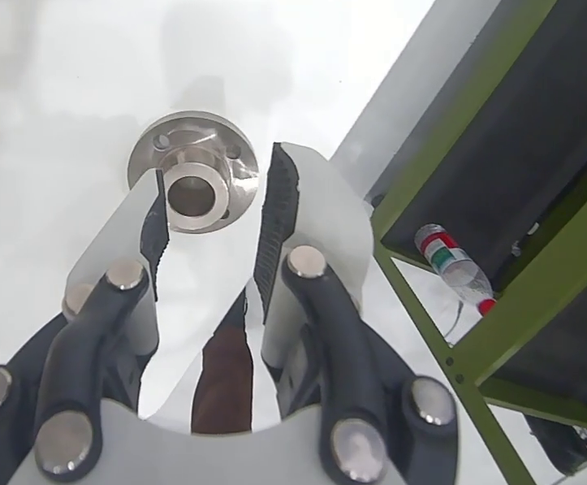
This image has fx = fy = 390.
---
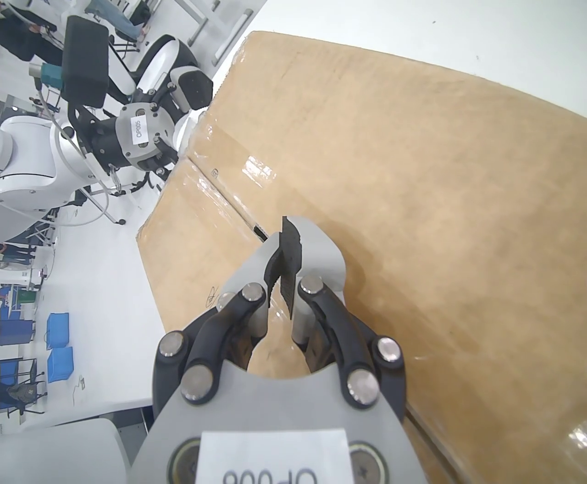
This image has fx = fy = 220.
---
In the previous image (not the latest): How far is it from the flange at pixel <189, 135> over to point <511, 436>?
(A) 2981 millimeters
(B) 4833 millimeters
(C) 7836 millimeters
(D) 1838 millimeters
(D) 1838 millimeters
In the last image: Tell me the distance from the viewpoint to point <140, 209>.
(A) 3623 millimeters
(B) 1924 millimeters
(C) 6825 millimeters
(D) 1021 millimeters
(B) 1924 millimeters
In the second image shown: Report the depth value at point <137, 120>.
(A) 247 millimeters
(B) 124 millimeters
(A) 247 millimeters
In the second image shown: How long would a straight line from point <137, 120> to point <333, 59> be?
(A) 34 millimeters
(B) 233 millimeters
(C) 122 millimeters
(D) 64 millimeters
(B) 233 millimeters
